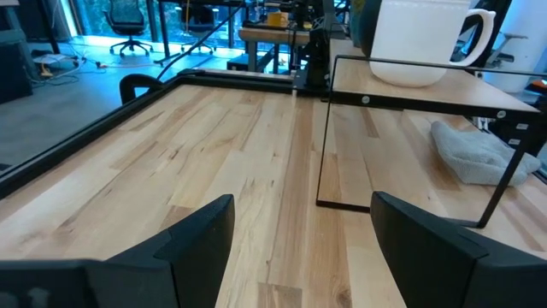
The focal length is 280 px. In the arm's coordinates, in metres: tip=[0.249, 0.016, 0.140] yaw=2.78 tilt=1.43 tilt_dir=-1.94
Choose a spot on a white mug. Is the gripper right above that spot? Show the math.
White mug: at (419, 26)
Spot straight below the gripper: below the picture
Gap right in the picture ≈ 0.130 m
Gap up in the picture ≈ 0.224 m
Picture right, in the arm's axes = (cos(yaw), sin(yaw)) = (cos(2.78), sin(2.78)) = (-0.935, 0.354)
Picture up, in the arm's axes = (-sin(yaw), cos(yaw)) = (-0.354, -0.935)
Move = gap right × picture right + gap up × picture up = 0.130 × (-0.935, 0.354) + 0.224 × (-0.354, -0.935) = (-0.201, -0.163) m
Goal = tip + move = (0.249, 0.016) + (-0.201, -0.163) = (0.048, -0.147) m
Length of the move = √((-0.201)² + (-0.163)²) = 0.259 m
Lined up (within 0.02 m)? 0.259 ≥ 0.02, so no
